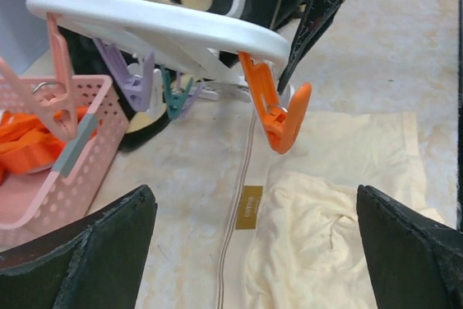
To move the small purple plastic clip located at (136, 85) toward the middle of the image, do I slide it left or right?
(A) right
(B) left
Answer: A
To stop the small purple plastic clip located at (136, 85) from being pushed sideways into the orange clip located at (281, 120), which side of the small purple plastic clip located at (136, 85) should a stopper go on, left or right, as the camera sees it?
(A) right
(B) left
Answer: A
